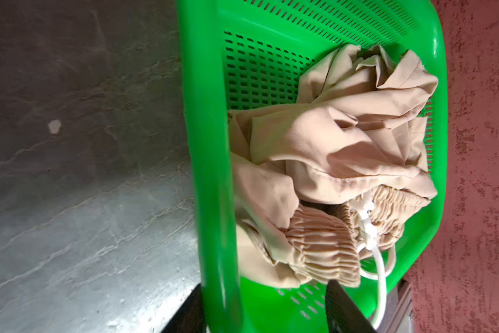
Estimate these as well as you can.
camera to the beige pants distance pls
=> 165 millimetres
